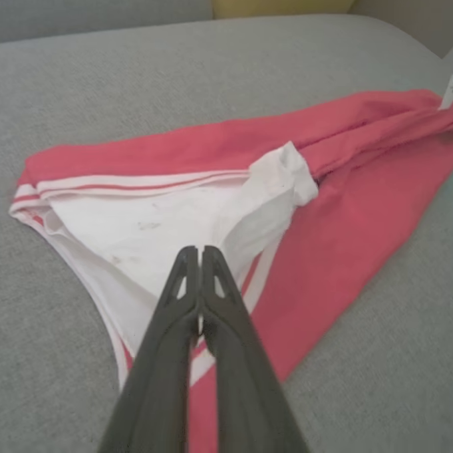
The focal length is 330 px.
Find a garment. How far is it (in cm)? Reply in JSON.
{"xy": [209, 184], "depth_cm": 19.7}
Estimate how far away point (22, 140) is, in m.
0.210
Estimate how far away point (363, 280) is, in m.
0.219
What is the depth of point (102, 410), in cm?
15.0
